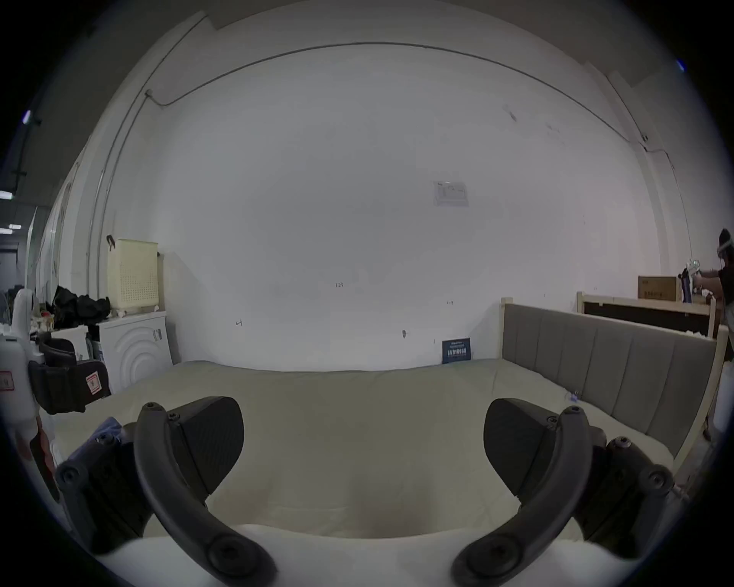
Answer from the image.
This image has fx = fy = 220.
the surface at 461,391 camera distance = 77.8 centimetres
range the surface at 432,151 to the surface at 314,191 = 77.2 centimetres
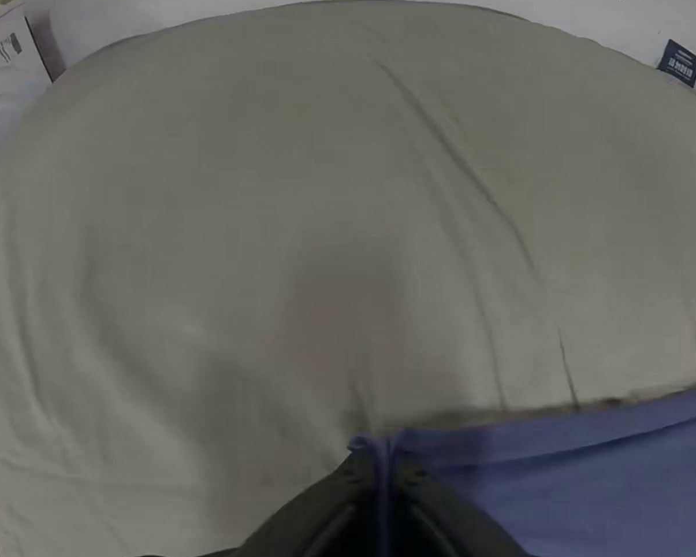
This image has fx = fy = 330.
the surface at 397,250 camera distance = 15.2 centimetres
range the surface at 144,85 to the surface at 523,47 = 52.1 centimetres
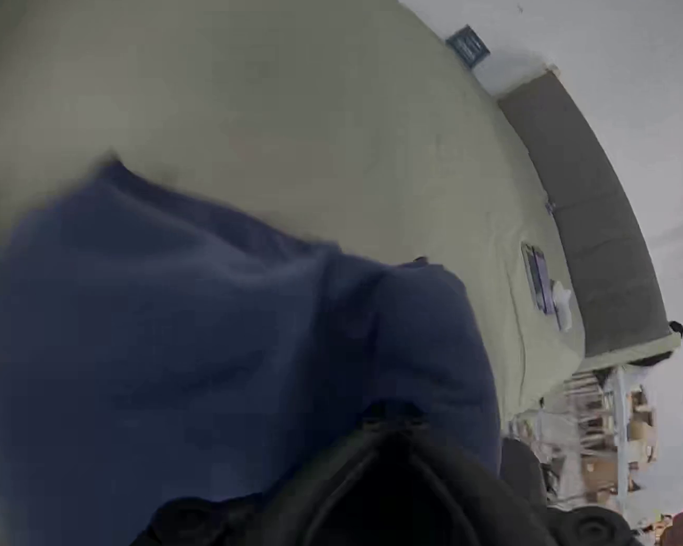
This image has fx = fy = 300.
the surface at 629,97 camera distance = 87.4 centimetres
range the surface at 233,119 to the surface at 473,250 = 30.6 centimetres
